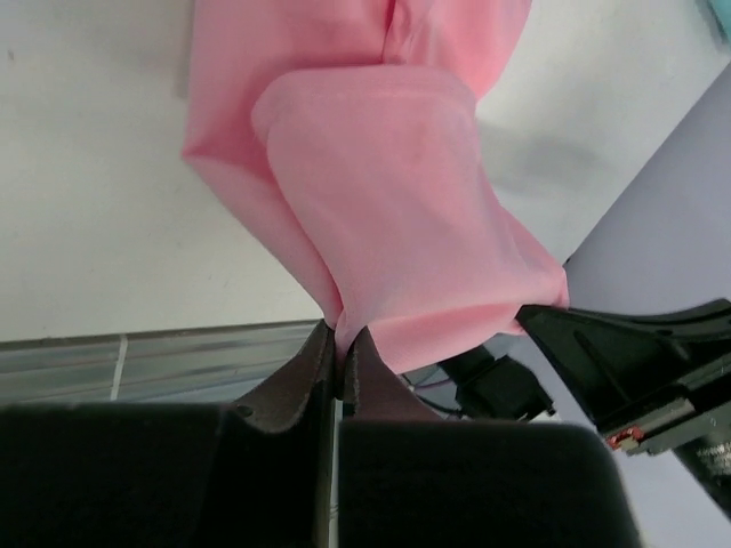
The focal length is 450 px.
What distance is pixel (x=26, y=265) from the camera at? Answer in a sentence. Its depth is about 9.3 in.
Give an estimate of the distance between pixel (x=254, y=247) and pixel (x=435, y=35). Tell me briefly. Somewhere around 7.1 in.
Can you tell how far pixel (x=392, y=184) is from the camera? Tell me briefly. 7.2 in.
